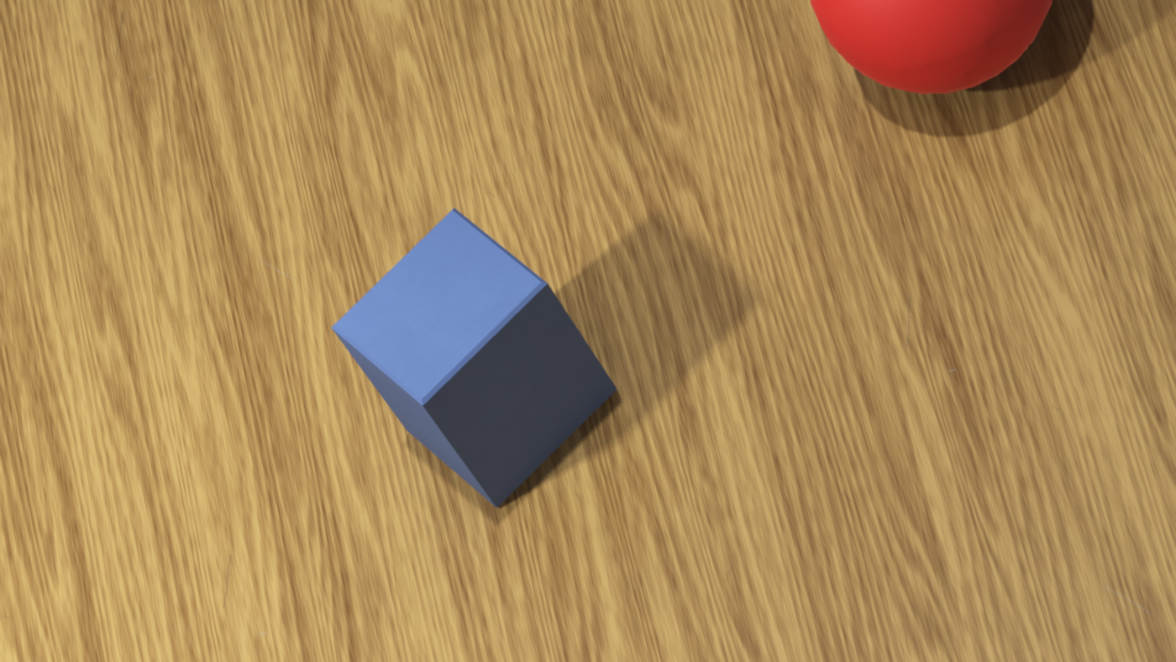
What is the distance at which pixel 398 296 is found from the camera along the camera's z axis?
1.63 meters

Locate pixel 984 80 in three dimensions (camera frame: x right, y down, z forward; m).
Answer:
(0.134, -0.085, 1.662)

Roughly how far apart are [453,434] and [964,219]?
0.619 feet

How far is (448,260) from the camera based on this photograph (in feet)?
5.35

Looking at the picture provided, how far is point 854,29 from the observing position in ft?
5.39

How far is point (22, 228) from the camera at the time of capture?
5.894 ft

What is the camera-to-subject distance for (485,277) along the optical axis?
1.62 meters

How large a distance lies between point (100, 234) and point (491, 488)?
8.42 inches

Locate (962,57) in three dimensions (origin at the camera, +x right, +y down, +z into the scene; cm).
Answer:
(12.5, -9.1, 163.9)

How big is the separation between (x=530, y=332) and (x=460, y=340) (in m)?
0.03

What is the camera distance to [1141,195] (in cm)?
163.7

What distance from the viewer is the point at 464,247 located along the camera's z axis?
1630 millimetres

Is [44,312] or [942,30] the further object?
[44,312]

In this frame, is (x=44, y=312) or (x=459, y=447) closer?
(x=459, y=447)

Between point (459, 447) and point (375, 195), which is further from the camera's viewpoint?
point (375, 195)

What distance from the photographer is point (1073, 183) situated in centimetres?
164.9

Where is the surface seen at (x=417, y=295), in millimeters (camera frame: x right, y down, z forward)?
(-57, -12, 1626)

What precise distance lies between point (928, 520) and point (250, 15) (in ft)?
1.19

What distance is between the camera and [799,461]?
64.11 inches

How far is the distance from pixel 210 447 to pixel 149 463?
23mm

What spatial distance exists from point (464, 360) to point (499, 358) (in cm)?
1.5
